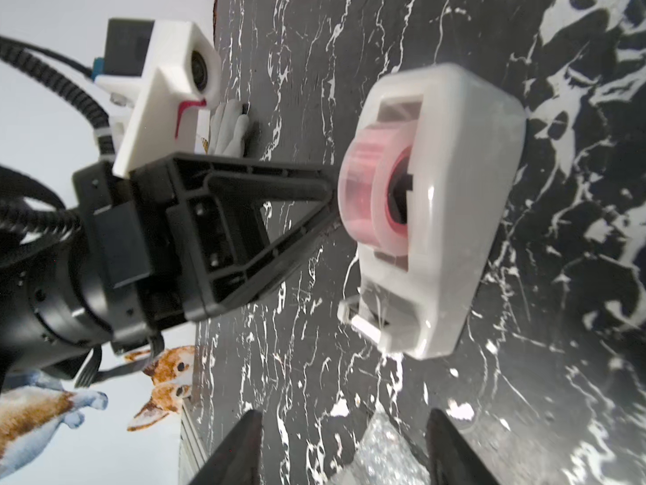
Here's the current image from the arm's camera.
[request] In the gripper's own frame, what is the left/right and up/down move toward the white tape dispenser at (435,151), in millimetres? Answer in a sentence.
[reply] The alignment correction needed for the white tape dispenser at (435,151) in the gripper's frame is 31 millimetres right and 71 millimetres up.
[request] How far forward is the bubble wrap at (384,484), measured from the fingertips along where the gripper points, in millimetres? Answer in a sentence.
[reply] Along where the gripper points, the separation between its tips and the bubble wrap at (384,484) is 42 millimetres.
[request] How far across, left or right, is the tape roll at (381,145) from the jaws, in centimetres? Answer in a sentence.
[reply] Lining my fingers up with the tape roll at (381,145) takes a sideways move of 1.3 centimetres right.
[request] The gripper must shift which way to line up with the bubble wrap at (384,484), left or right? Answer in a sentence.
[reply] To center on the bubble wrap at (384,484), the arm must translate right.
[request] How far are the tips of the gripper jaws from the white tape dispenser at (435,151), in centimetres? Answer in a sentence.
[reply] The white tape dispenser at (435,151) lies roughly 9.2 centimetres from the fingertips.
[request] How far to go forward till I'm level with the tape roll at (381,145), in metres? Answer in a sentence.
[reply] Only counting the approach direction, the tape roll at (381,145) is forward of the fingertip plane by 0.056 metres.
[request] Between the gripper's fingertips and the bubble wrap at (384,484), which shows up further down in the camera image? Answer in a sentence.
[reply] In the camera image, the bubble wrap at (384,484) appears further down.
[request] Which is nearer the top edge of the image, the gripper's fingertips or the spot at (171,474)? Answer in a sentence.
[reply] The gripper's fingertips are closer to the top edge than the spot at (171,474).
